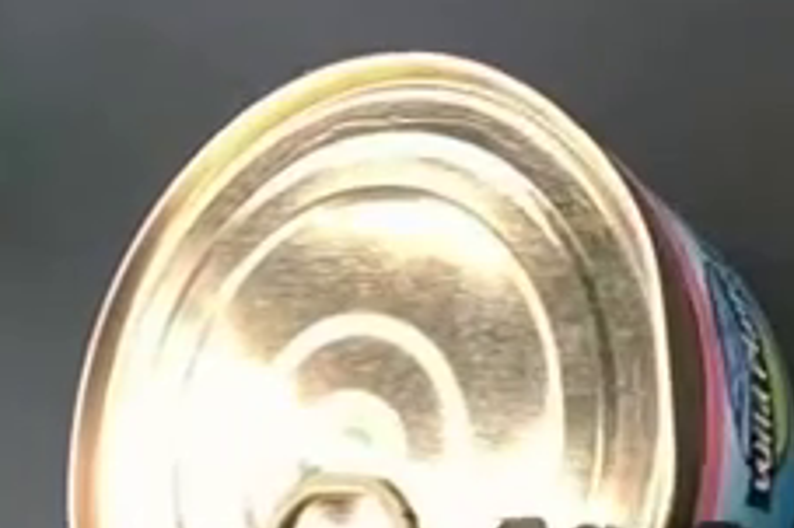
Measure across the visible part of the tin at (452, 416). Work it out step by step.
Real span ≈ 8.5 cm
Edge pixels: (74, 431), (787, 404)
Apparent span = √((787 - 74)² + (431 - 404)²) = 714 px
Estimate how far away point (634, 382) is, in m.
0.10
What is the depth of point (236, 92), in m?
0.20
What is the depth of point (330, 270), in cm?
12.3
